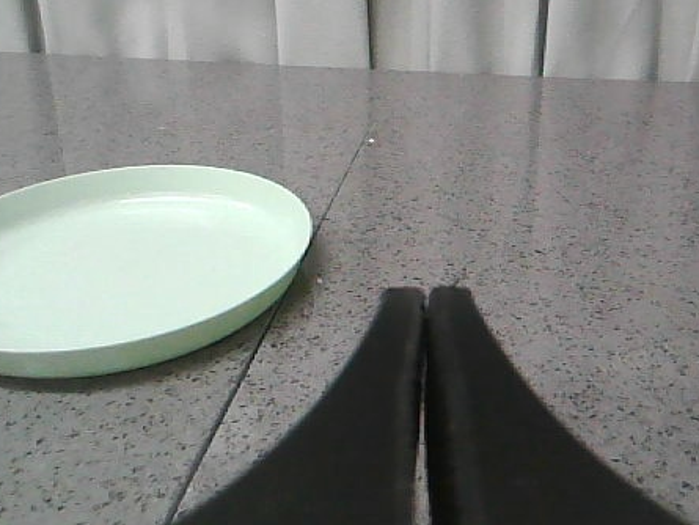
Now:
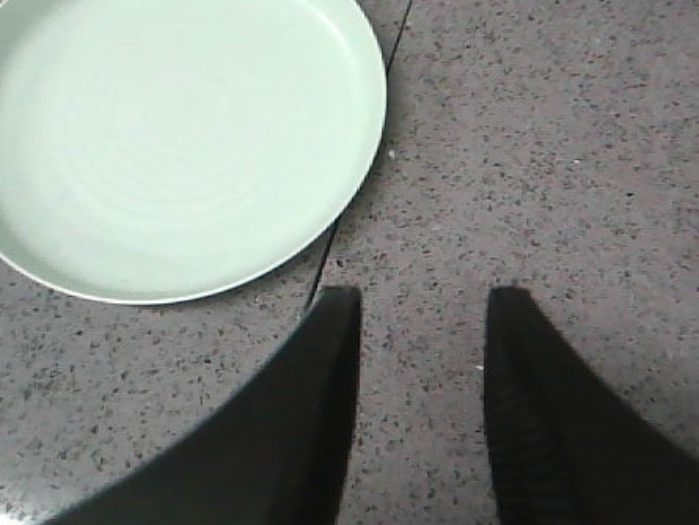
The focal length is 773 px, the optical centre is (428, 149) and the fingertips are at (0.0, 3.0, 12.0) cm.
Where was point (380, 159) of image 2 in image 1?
[310, 282]
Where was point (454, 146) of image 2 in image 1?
[376, 272]
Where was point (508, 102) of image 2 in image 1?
[419, 247]
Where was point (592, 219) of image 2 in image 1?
[508, 299]
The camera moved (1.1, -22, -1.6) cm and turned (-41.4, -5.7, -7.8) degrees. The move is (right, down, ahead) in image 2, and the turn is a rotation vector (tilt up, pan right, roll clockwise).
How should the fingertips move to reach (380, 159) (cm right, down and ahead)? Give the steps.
Match in image 1: (310, 282)
Lens distortion: small
Without the rotation = (310, 282) rotated by (41.4, 5.7, 7.8) degrees = (403, -340)
Shift in y = -340 - 159 = -499 px
Pixels from centre = -340 - 149 = -489 px
Depth = (focal length * move down - pixels from centre * move ahead) / shift = (773 * (-22) - (-489) * (-1.6)) / (-499) = (-17006 - 782.4) / (-499) = -17788.4 / (-499) = 35.6 cm
Right of the camera = (x - centre x) * depth / focal length = (380 - 428) * 35.6 / 773 = -2.2 cm
Down from the camera = (y - centre y) * depth / focal length = (159 - 149) * 35.6 / 773 = 0.5 cm
From the fingertips = (right, down, depth) - fingertips = (-2.2, 0.5, 35.6) - (0.0, 3.0, 12.0) = (-2.2, -2.5, 23.6) cm
Would closing now pinch that exact spot? no
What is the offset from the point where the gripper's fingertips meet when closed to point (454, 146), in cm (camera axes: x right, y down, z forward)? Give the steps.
Match in image 1: (376, 272)
Lens distortion: small
Without the rotation = (376, 272) rotated by (41.4, 5.7, 7.8) degrees = (480, -343)
Shift in y = -343 - 146 = -489 px
Pixels from centre = -343 - 149 = -492 px
Depth = (focal length * move down - pixels from centre * move ahead) / shift = (773 * (-22) - (-492) * (-1.6)) / (-489) = (-17006 - 787.2) / (-489) = -17793.2 / (-489) = 36.4 cm
Right of the camera = (x - centre x) * depth / focal length = (454 - 428) * 36.4 / 773 = 1.2 cm
Down from the camera = (y - centre y) * depth / focal length = (146 - 149) * 36.4 / 773 = -0.1 cm
From the fingertips = (right, down, depth) - fingertips = (1.2, -0.1, 36.4) - (0.0, 3.0, 12.0) = (1.2, -3.1, 24.4) cm
Would closing now pinch that exact spot? no
